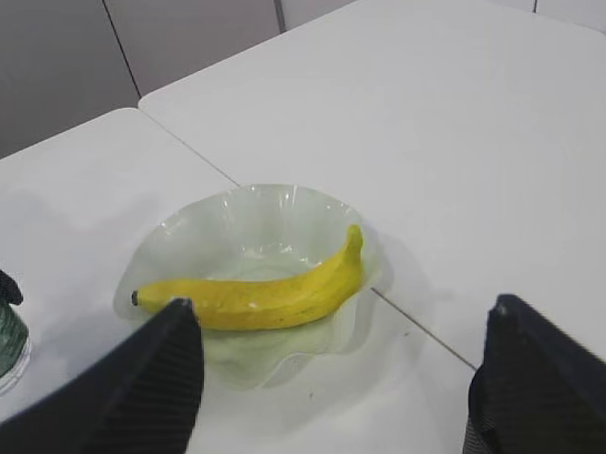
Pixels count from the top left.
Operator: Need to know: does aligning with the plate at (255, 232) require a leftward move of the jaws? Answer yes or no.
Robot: Yes
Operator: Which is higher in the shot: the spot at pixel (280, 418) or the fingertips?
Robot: The fingertips
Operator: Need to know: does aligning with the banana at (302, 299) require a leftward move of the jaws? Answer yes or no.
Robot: Yes
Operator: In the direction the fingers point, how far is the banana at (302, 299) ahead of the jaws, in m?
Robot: 0.272
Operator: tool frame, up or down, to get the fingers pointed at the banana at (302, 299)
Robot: down
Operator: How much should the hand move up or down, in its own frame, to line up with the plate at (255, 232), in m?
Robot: down 0.183
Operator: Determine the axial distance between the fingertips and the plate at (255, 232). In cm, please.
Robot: 38.0
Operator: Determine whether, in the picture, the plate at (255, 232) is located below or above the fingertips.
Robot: Above
